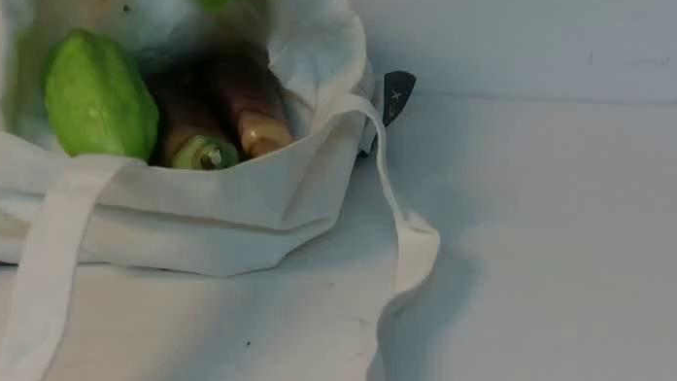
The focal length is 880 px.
How much more depth does point <310, 118> have than point <212, 202> in centimetres? 10.2
what is distance between point <75, 34> and point <212, 202>
Give it in centimetres. 14.2
I need to know if point <180, 294> is closer than 22cm to the camera. No.
Give me the range from the camera to point <120, 339>. Give it in centimetres. 38.4
